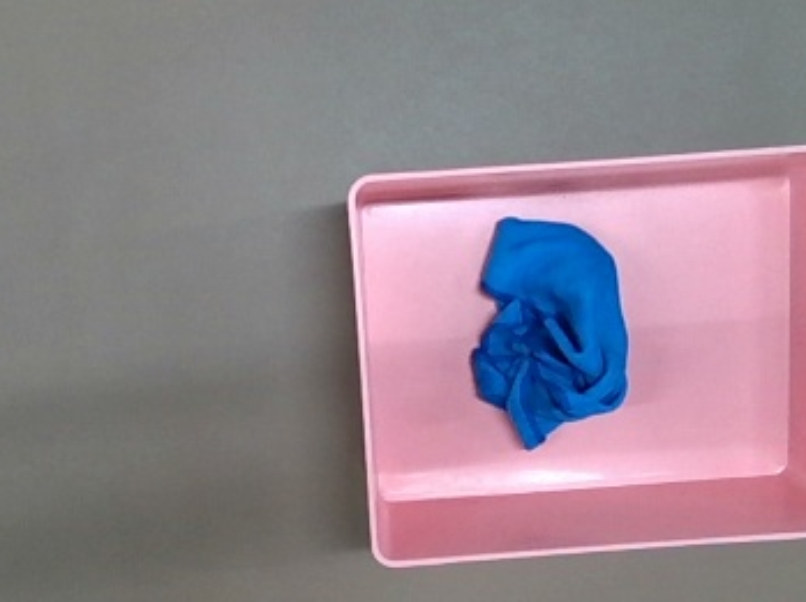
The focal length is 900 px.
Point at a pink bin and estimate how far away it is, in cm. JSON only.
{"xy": [749, 430], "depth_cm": 63.8}
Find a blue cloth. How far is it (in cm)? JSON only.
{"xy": [553, 349], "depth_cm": 59.8}
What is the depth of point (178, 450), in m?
0.646
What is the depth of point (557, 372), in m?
0.595
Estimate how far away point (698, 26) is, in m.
0.591
